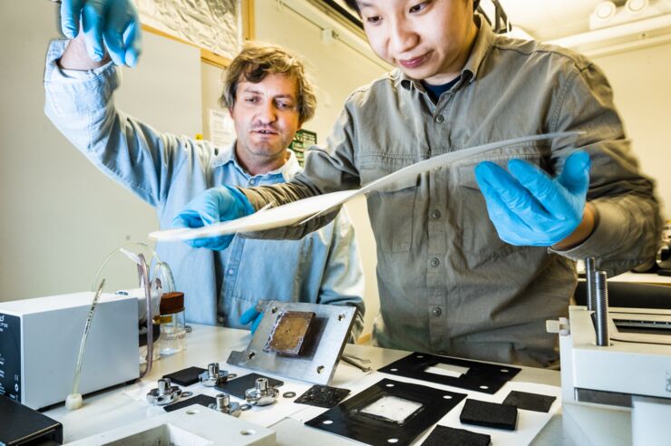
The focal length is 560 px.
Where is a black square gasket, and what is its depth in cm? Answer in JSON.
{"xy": [467, 381], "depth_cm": 67.9}
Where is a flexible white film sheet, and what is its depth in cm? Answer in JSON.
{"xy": [338, 197], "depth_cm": 64.3}
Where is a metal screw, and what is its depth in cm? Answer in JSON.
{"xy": [601, 308], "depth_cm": 51.3}
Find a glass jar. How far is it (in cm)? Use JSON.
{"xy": [171, 324], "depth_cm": 87.2}
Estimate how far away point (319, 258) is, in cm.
118.9
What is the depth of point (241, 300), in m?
1.125
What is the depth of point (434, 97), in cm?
89.7
